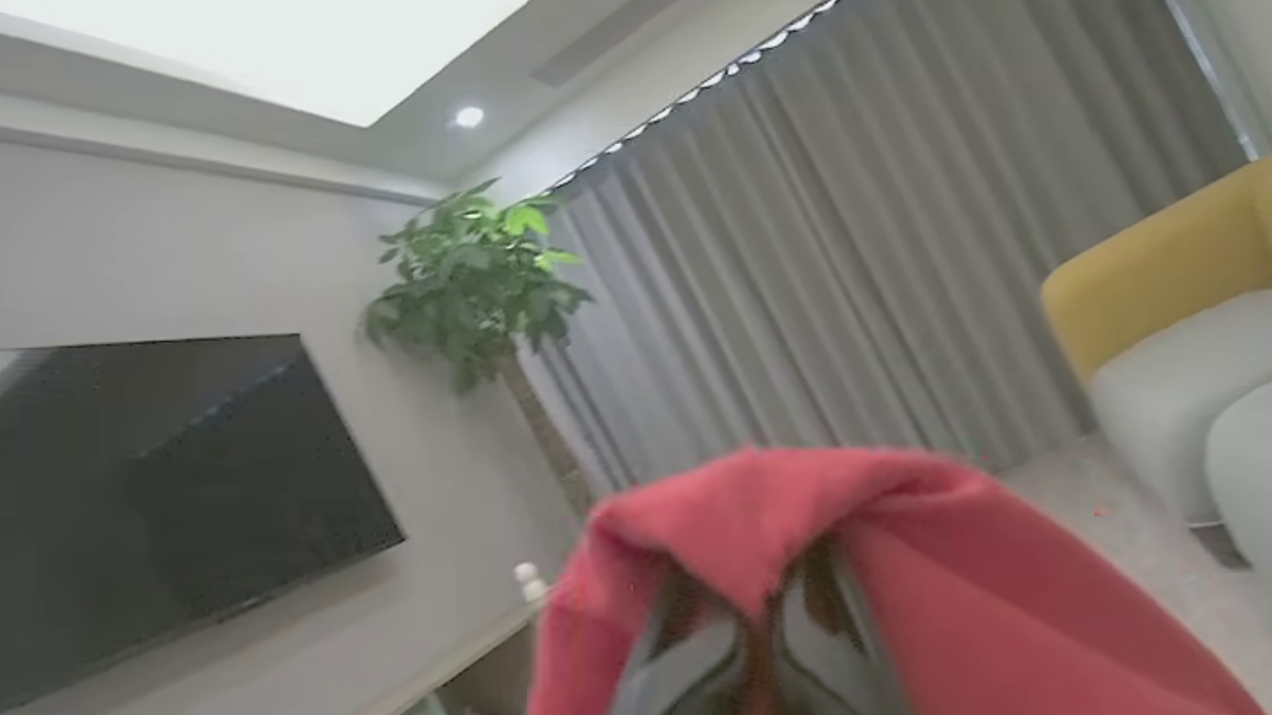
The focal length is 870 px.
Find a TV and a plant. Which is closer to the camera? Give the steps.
TV: at (110, 490), depth ~ 187.6 cm
Plant: at (481, 298), depth ~ 311.8 cm
Depths: 187.6 < 311.8
Answer: TV
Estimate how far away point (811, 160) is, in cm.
361.2
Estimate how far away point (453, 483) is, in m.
3.050
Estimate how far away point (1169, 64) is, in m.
3.234
